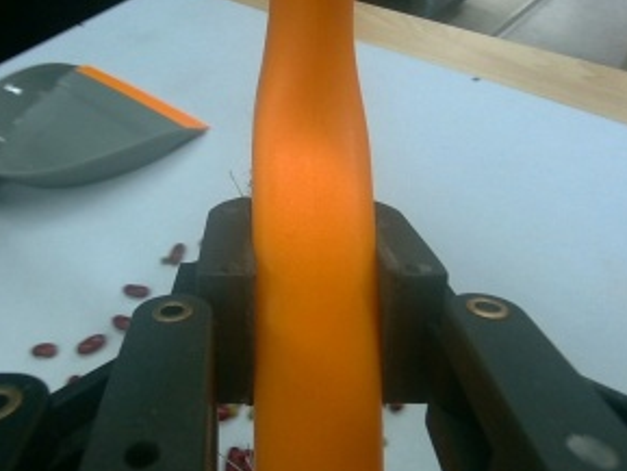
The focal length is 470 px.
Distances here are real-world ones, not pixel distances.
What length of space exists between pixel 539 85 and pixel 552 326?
0.794 ft

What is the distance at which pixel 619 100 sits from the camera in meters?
0.387

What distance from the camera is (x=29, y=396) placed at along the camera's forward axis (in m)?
0.057

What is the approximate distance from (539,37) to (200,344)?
1920 millimetres

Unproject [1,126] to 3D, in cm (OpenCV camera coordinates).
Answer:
(-25.5, -8.9, 36.1)

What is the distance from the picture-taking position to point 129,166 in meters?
0.326

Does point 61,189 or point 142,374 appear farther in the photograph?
point 61,189

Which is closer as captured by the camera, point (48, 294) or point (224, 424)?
point (224, 424)

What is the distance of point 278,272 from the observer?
69 millimetres

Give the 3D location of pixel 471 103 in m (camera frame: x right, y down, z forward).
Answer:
(0.117, -0.099, 0.366)

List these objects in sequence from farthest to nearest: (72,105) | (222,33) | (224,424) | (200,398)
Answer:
1. (222,33)
2. (72,105)
3. (224,424)
4. (200,398)

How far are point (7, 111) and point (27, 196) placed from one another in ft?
0.328

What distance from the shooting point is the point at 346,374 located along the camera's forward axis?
0.069 metres

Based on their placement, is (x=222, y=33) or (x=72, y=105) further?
(x=222, y=33)

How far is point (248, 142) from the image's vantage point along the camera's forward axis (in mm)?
349

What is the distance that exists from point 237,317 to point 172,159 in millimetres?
296

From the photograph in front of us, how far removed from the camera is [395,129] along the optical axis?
35.1 cm

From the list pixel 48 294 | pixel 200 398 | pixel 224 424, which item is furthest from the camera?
pixel 48 294

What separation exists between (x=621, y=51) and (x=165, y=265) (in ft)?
5.875

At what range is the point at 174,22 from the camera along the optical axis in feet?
1.593

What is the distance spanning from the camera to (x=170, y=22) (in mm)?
486

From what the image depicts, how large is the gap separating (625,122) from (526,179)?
0.120m

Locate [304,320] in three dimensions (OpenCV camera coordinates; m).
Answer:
(-0.001, 0.012, 0.069)
